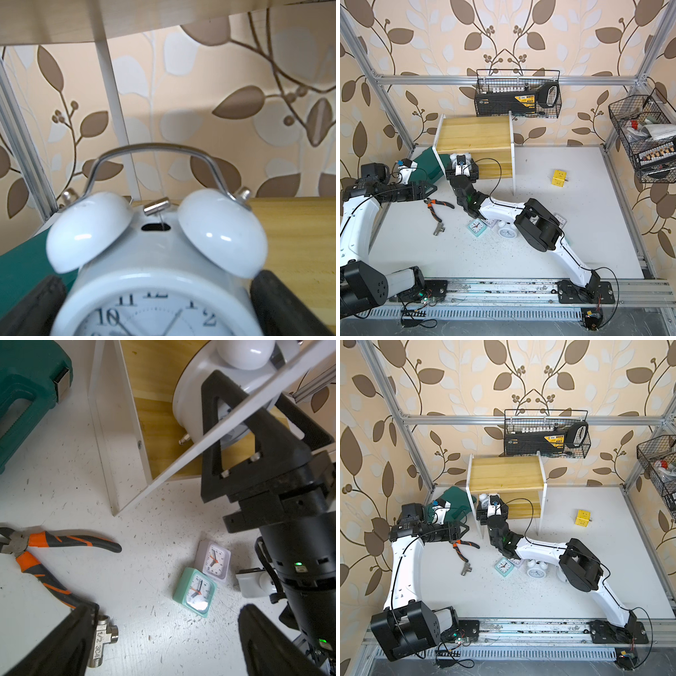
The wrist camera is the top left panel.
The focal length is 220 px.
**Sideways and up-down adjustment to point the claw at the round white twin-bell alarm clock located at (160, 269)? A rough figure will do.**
The offset is 0 cm to the right and 3 cm up.

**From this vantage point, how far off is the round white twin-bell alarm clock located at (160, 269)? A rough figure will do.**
Roughly 7 cm from the viewpoint.

